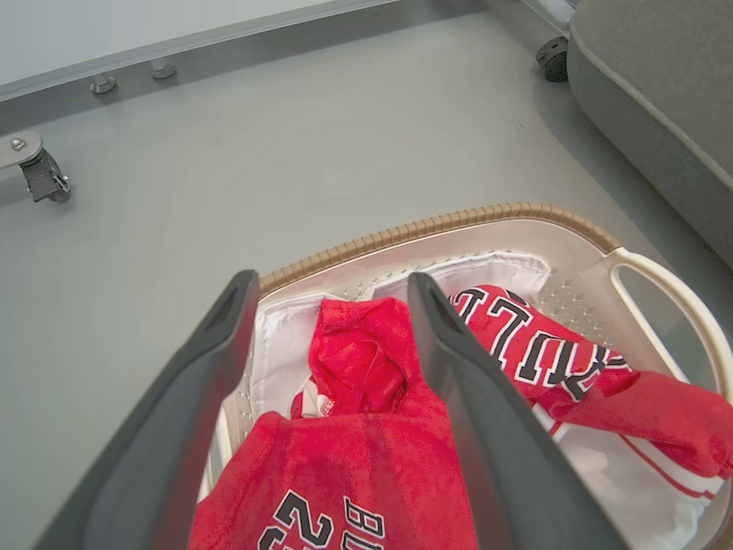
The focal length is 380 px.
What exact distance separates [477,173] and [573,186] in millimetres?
120

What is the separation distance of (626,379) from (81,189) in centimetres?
57.4

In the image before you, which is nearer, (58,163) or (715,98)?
(715,98)

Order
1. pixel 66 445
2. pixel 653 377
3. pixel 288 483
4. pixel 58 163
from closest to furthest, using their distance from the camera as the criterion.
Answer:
1. pixel 288 483
2. pixel 653 377
3. pixel 66 445
4. pixel 58 163

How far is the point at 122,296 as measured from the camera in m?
0.373

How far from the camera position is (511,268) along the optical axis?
0.316 metres

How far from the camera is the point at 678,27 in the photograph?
0.343 metres

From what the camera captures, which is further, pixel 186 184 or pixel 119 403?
pixel 186 184

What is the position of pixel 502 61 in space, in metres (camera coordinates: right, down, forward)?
(0.210, -0.332, 0.587)

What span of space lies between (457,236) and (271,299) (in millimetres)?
143

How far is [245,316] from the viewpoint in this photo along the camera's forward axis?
0.089m

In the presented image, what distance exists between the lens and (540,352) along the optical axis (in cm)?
23.9

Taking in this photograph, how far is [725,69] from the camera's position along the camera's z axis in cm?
32.5

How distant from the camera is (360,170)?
471mm

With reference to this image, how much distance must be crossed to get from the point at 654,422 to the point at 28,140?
597mm

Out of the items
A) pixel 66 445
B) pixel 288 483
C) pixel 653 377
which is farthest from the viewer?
pixel 66 445

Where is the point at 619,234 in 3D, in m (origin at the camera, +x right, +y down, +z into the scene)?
(0.294, -0.047, 0.462)

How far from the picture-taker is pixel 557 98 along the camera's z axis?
55.9 cm

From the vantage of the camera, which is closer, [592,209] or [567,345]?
[567,345]

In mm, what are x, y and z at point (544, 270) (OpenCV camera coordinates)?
(138, -4, 307)

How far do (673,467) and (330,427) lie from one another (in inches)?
7.29

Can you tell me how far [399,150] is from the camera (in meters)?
0.490

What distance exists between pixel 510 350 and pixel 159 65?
59.4 centimetres
